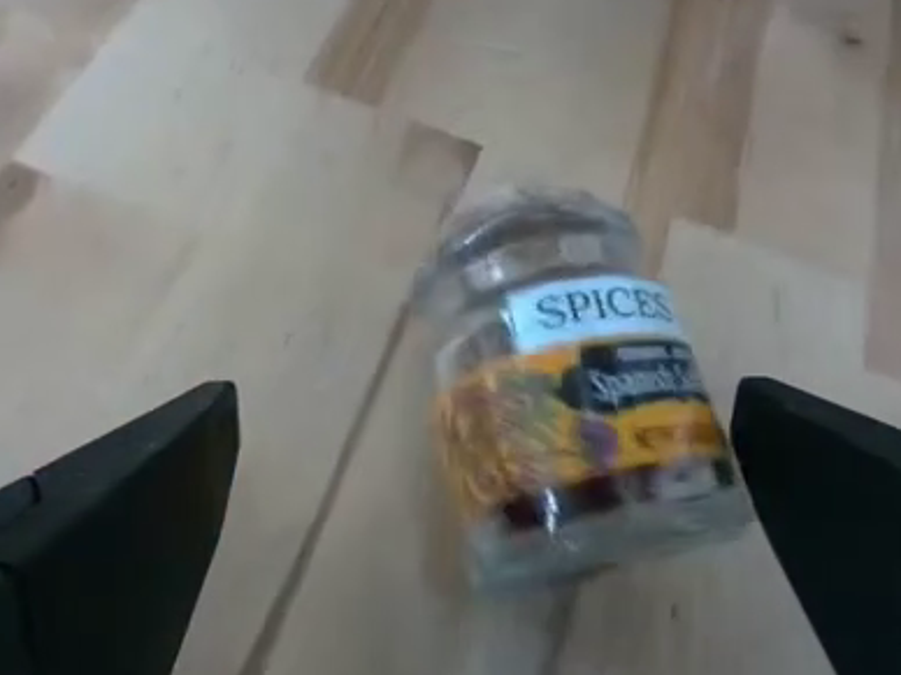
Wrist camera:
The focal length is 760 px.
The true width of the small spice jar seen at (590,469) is 4 centimeters.
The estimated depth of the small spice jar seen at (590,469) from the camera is 9 centimeters.
